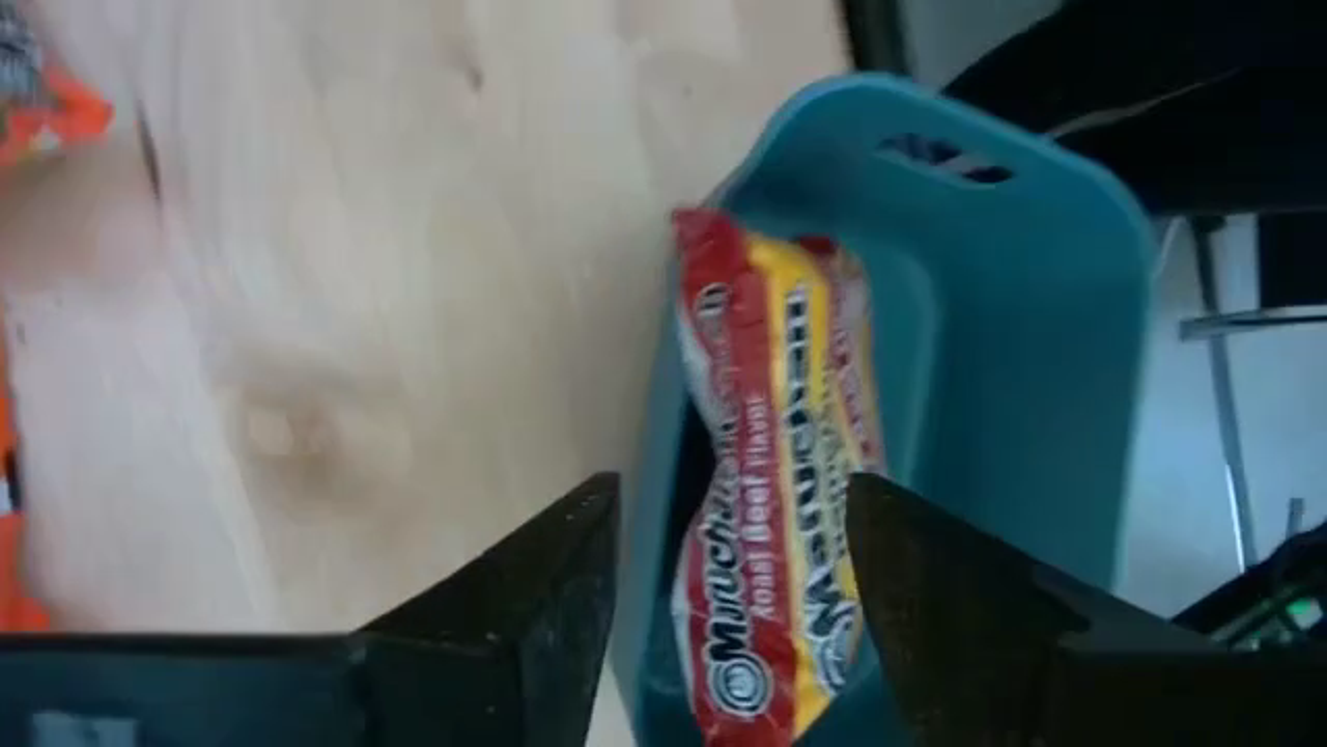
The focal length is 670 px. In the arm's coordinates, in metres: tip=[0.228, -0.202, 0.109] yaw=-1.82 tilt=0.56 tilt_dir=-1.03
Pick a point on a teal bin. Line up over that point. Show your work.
Teal bin: pixel (1037, 293)
Going straight down, the gripper lands at: (556, 452)
Gap right in the picture ≈ 0.160 m
Gap up in the picture ≈ 0.054 m
Picture right, in the arm's axes = (cos(yaw), sin(yaw)) = (cos(-1.82), sin(-1.82)) = (-0.247, -0.969)
Picture up, in the arm's axes = (-sin(yaw), cos(yaw)) = (0.969, -0.247)
Move = gap right × picture right + gap up × picture up = 0.160 × (-0.247, -0.969) + 0.054 × (0.969, -0.247) = (0.013, -0.168) m
Goal = tip + move = (0.228, -0.202) + (0.013, -0.168) = (0.241, -0.370) m
Length of the move = √(0.013² + (-0.168)²) = 0.169 m
Lined up already (within 0.02 m)? 0.169 ≥ 0.02, so no
